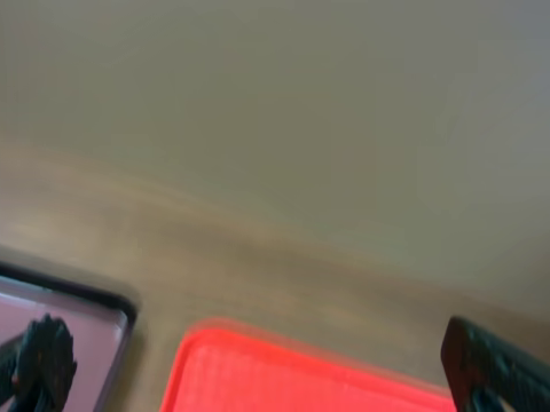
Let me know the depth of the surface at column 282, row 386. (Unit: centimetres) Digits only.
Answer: 41.9
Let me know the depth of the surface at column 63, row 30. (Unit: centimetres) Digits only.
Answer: 47.7
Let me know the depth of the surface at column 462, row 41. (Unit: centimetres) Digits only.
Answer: 49.1
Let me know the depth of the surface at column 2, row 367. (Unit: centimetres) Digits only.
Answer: 6.8
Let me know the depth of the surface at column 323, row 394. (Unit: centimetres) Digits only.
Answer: 43.2
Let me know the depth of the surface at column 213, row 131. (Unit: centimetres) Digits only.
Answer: 55.6
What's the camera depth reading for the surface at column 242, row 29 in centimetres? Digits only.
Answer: 47.9
